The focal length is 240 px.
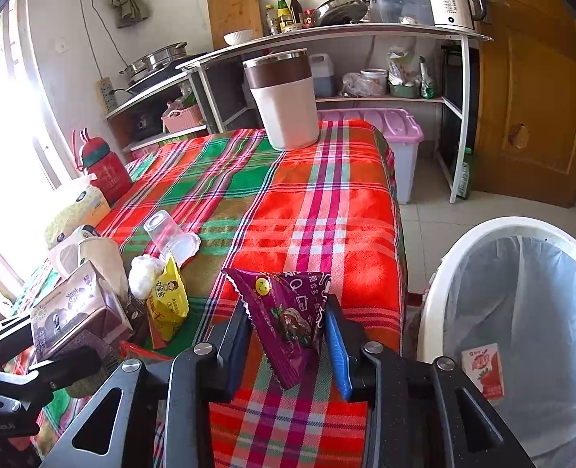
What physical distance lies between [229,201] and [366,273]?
162mm

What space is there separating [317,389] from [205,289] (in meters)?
0.11

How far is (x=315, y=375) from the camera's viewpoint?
0.384 ft

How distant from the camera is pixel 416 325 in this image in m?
0.14

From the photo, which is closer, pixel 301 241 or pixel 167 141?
pixel 301 241

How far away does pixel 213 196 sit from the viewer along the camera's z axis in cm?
27.2

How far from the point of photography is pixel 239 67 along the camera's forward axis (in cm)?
106.3

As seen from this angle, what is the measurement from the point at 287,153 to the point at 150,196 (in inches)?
8.43

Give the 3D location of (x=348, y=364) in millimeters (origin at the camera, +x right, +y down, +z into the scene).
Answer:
(20, 43, 71)

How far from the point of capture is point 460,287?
6.71 inches

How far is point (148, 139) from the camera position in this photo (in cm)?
111.9

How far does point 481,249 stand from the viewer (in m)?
0.16

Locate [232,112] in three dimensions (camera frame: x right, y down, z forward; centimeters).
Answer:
(-26.3, -58.4, 104.5)

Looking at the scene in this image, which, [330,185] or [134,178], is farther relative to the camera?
[134,178]

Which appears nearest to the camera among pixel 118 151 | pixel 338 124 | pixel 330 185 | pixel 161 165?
pixel 330 185

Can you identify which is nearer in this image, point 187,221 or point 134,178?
point 187,221

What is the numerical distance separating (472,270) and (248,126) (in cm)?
125.1

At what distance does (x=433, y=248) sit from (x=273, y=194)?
754 millimetres

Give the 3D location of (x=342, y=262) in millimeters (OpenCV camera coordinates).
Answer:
(38, 20, 166)

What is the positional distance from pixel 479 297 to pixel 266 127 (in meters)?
0.34

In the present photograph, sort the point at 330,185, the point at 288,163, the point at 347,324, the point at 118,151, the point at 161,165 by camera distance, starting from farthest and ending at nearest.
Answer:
the point at 118,151 → the point at 161,165 → the point at 288,163 → the point at 330,185 → the point at 347,324

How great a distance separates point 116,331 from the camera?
0.358ft

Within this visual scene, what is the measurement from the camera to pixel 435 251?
2.475 feet
